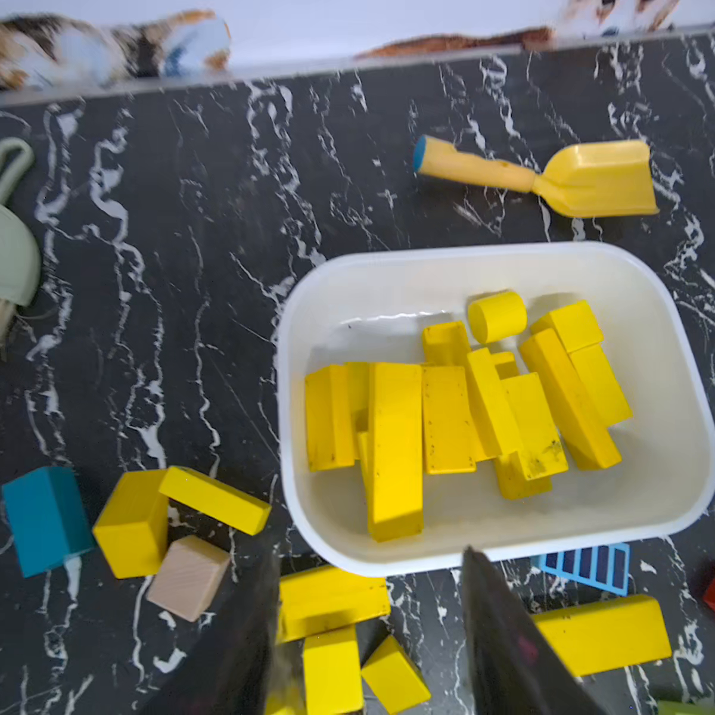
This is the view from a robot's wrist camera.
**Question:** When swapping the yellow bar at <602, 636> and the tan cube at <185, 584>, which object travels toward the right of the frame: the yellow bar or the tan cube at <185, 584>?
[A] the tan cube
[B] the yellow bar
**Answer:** [A]

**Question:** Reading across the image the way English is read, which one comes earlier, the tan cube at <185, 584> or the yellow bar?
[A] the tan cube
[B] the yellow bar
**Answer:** [A]

